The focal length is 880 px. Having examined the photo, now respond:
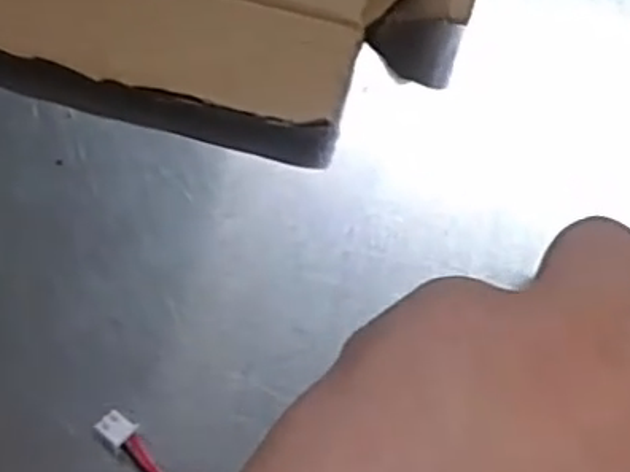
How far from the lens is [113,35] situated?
8.62 inches

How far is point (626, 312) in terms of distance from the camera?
0.161 m

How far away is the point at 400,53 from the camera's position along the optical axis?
8.81 inches

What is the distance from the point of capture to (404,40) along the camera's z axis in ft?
0.732

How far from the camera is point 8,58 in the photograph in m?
0.215

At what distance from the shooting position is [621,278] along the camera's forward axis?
0.559 ft

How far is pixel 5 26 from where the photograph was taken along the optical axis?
217 millimetres

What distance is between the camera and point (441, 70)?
22.9cm

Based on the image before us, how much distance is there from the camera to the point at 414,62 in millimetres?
226
